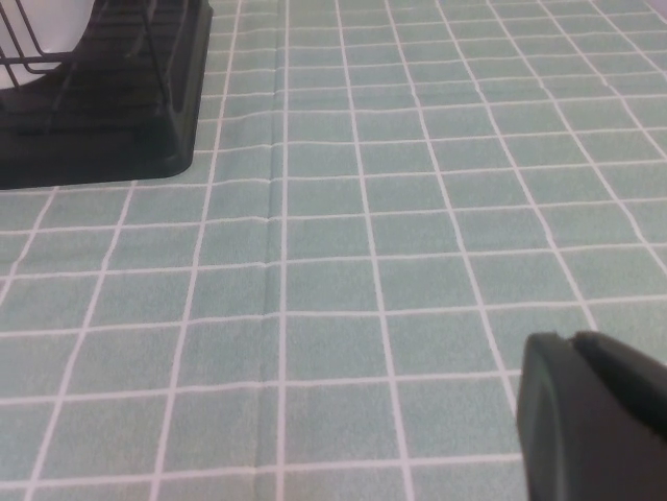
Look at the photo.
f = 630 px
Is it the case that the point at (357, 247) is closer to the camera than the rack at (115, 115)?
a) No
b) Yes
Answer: b
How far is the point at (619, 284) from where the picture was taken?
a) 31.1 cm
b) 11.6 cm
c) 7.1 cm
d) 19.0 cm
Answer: a
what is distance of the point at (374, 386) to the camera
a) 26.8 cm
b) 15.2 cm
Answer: a
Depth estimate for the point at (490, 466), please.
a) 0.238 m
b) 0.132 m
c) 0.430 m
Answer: a
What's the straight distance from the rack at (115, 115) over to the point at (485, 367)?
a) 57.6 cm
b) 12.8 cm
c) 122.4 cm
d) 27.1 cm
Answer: d
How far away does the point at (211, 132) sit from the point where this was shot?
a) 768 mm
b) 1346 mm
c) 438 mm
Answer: c
